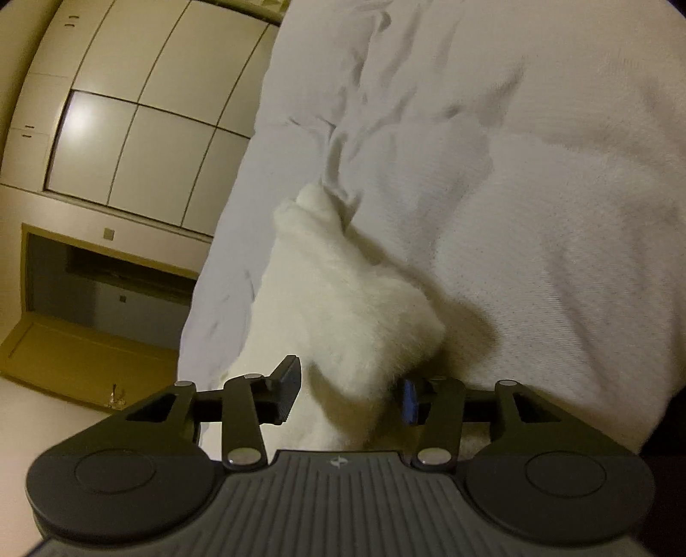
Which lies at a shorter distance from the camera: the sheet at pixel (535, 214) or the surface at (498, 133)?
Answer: The sheet at pixel (535, 214) is closest.
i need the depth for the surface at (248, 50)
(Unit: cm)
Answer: The camera is 153.3 centimetres from the surface at (248, 50).
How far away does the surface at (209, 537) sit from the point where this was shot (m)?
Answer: Around 0.036 metres.
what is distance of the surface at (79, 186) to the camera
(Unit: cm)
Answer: 149.2 centimetres or so.
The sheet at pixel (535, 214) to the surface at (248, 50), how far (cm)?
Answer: Straight line: 215.5 centimetres.
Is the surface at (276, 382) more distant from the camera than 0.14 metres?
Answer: no
